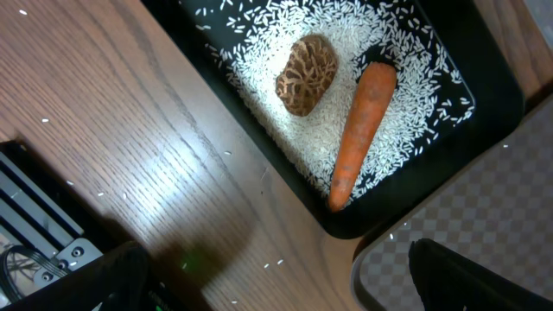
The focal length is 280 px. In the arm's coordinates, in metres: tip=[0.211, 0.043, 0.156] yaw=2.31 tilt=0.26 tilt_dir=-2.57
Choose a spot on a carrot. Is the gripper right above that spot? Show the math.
Carrot: pixel (377, 82)
Spot straight below the gripper: (270, 157)
Offset right in the image ≈ 0.083 m
Offset up in the image ≈ 0.066 m
Image right, in the arm's axes = (cos(yaw), sin(yaw)) = (cos(2.31), sin(2.31)) = (-0.674, 0.739)
Image up, in the arm's axes = (-sin(yaw), cos(yaw)) = (-0.739, -0.674)
Move = offset right × image right + offset up × image up = 0.083 × (-0.674, 0.739) + 0.066 × (-0.739, -0.674) = (-0.105, 0.017) m
Goal = tip + move = (0.211, 0.043) + (-0.105, 0.017) = (0.106, 0.060) m
Distance to move = √((-0.105)² + 0.017²) = 0.106 m
Lined up (within 0.02 m)? 0.106 ≥ 0.02, so no
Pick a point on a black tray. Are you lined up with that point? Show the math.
Black tray: pixel (452, 16)
Spot straight below the gripper: (270, 157)
Offset right in the image ≈ 0.143 m
Offset up in the image ≈ 0.118 m
Image right, in the arm's axes = (cos(yaw), sin(yaw)) = (cos(2.31), sin(2.31)) = (-0.674, 0.739)
Image up, in the arm's axes = (-sin(yaw), cos(yaw)) = (-0.739, -0.674)
Move = offset right × image right + offset up × image up = 0.143 × (-0.674, 0.739) + 0.118 × (-0.739, -0.674) = (-0.184, 0.026) m
Goal = tip + move = (0.211, 0.043) + (-0.184, 0.026) = (0.027, 0.069) m
Distance to move = √((-0.184)² + 0.026²) = 0.186 m
Lined up (within 0.02 m)? 0.186 ≥ 0.02, so no
